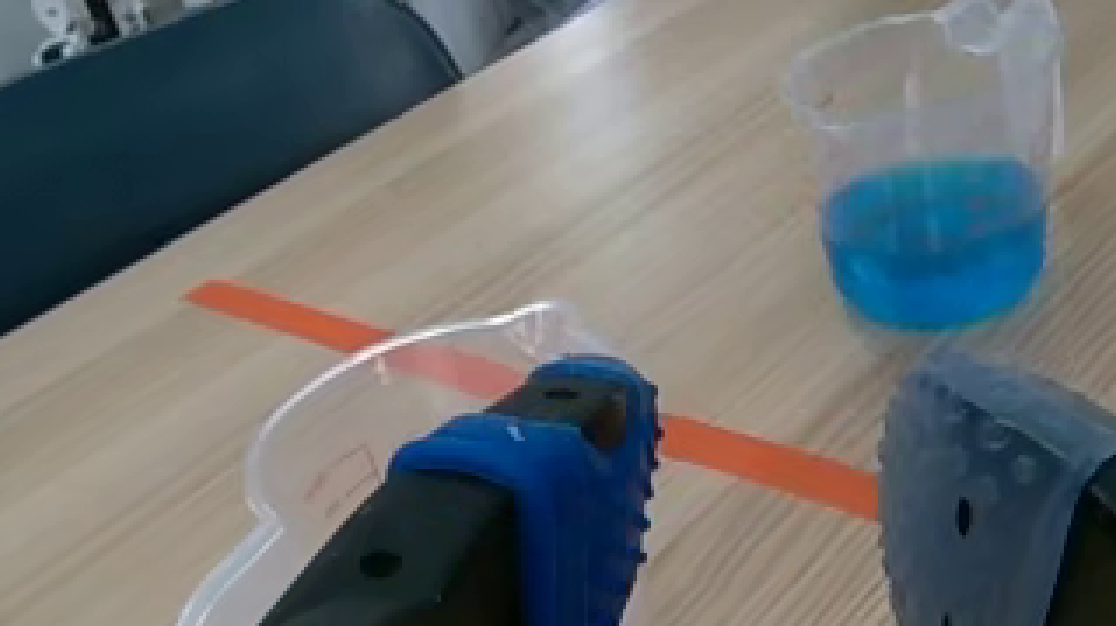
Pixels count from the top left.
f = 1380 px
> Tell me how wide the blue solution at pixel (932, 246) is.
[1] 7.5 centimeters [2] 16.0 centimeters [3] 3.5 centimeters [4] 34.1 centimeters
1
